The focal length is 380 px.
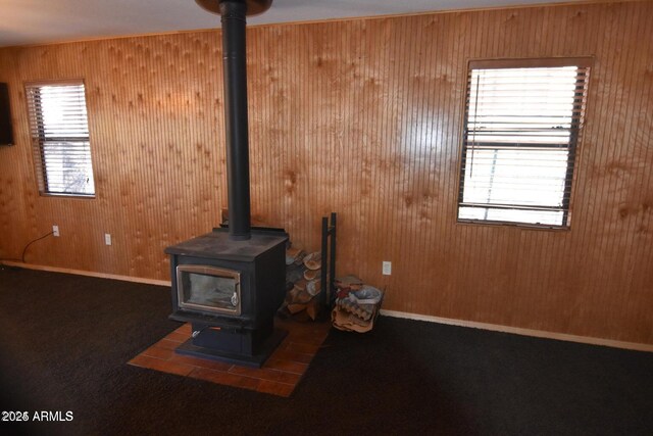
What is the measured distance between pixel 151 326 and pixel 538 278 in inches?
113

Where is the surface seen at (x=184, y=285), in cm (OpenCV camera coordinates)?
(-88, 41, 233)

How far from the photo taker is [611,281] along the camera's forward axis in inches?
103

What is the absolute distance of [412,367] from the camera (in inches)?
93.0

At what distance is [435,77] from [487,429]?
7.26 ft

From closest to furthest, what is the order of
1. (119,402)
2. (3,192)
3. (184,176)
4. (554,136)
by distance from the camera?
(119,402) < (554,136) < (184,176) < (3,192)

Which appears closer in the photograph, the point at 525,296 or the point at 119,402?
the point at 119,402

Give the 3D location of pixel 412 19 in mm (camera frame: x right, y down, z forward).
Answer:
(613, -1407, 2693)

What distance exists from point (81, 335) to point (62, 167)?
1.99 metres

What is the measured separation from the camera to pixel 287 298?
302 centimetres

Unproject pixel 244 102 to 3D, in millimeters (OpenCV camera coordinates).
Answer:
(-509, -715, 2350)

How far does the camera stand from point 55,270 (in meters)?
4.01

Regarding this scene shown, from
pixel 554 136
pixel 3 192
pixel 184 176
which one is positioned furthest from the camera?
pixel 3 192

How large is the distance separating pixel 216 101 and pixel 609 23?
283 centimetres

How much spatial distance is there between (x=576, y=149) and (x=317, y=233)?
6.40ft

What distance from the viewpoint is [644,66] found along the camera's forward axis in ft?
7.81

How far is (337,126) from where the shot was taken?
296cm

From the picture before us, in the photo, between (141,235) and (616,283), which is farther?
(141,235)

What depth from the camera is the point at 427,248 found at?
2936mm

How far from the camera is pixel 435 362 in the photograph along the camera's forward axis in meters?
2.41

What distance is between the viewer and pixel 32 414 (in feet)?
6.25

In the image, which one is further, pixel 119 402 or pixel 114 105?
pixel 114 105

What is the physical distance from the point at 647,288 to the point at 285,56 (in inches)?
121
